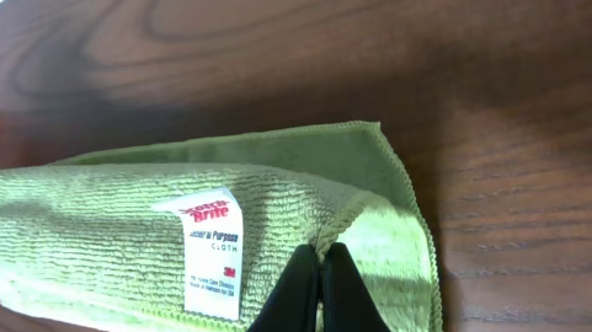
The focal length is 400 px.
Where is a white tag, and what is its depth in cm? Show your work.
Pixel: (207, 210)
Endpoints: (192, 194), (231, 318)
Apparent span = sqrt((231 - 192)**2 + (318 - 194)**2) = 130 px
Real span ~ 5.1 cm
Depth = focal length * real span / apparent span = 400 * 5.1 / 130 = 15.7 cm
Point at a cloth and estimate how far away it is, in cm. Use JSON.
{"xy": [57, 225], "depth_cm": 18.8}
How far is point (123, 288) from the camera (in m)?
0.166
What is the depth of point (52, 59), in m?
0.364
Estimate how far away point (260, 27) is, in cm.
24.4
